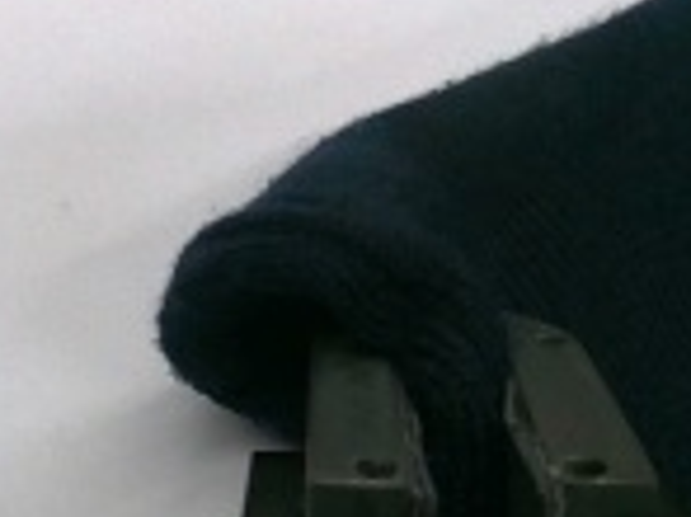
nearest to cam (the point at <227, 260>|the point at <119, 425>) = The point at <227, 260>.
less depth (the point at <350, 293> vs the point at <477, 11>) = The point at <350, 293>.
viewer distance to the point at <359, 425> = 8.2cm.
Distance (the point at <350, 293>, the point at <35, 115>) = 6.7cm.
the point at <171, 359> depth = 9.8cm.
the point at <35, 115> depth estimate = 13.8cm.
